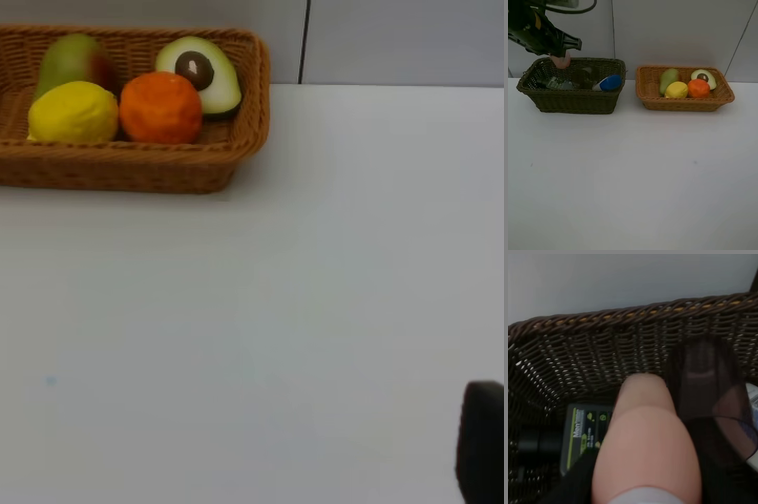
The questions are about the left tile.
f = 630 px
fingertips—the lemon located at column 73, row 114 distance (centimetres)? 44.5 centimetres
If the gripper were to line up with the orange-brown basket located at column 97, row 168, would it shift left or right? left
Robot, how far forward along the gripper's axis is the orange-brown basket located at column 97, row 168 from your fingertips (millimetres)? 417 millimetres
